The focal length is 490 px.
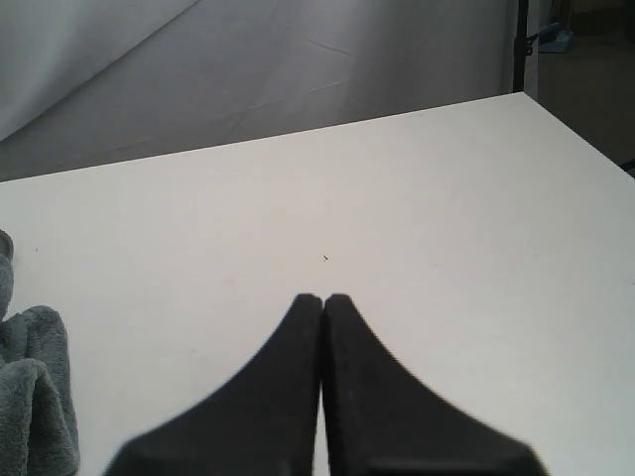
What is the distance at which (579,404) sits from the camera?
11.25 inches

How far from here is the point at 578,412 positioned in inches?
11.10

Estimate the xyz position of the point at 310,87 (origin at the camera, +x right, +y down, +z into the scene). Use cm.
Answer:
(-1.5, -29.3, 110.0)

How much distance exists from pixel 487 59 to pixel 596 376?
935mm

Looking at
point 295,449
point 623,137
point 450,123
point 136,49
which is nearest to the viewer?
point 295,449

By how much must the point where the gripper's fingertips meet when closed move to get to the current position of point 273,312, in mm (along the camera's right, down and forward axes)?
(-36, 41, 267)

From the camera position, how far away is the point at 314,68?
107.7 centimetres

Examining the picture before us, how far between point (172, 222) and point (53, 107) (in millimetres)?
729

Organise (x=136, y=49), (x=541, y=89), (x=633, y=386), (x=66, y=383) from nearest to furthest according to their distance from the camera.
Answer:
(x=633, y=386) < (x=66, y=383) < (x=136, y=49) < (x=541, y=89)

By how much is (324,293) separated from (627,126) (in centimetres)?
223.3

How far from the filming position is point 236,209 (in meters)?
0.529

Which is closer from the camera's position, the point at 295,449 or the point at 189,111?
the point at 295,449

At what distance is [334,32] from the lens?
3.411ft

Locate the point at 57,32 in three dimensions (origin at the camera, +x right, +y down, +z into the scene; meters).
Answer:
(-0.520, -0.372, 0.988)

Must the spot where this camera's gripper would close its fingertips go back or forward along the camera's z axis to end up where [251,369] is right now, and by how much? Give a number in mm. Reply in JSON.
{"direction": "back", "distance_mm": 39}

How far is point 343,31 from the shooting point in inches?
40.94

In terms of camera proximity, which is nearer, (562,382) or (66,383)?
(562,382)

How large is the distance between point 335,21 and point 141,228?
694 mm

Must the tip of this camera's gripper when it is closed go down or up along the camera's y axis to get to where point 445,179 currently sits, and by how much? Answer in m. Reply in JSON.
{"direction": "up", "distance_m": 0.074}

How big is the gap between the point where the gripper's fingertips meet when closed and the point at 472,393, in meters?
0.218

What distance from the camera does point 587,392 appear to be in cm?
29.1

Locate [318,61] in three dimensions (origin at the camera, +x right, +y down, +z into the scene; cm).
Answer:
(0.5, -34.1, 107.0)

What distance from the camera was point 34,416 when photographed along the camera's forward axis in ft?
0.948

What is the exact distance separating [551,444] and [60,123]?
3.702 ft

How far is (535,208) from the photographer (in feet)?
1.469

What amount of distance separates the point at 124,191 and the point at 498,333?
46.5 cm

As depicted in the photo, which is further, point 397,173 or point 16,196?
point 16,196
